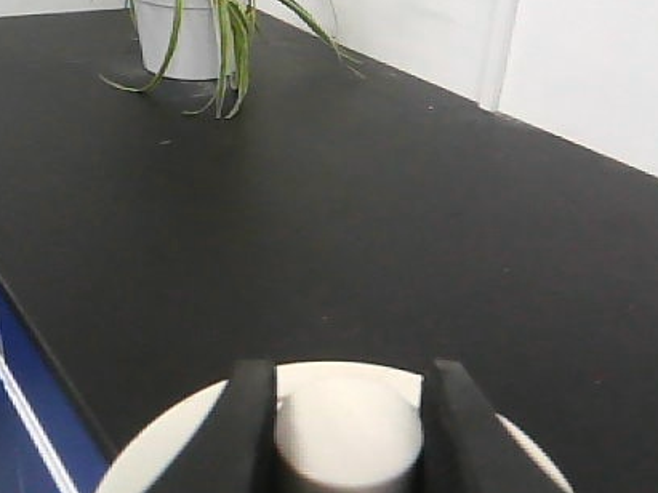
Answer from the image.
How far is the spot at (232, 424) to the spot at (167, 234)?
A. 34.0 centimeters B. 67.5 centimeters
B.
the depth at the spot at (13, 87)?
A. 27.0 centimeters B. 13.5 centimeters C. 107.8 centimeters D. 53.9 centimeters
C.
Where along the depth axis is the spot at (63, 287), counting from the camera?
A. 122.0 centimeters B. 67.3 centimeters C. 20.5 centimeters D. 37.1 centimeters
B.
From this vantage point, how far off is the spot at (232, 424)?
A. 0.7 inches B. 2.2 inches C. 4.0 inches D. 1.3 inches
C.
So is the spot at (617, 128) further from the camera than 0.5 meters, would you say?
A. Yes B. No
A.
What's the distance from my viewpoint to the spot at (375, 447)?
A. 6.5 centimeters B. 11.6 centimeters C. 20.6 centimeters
B.
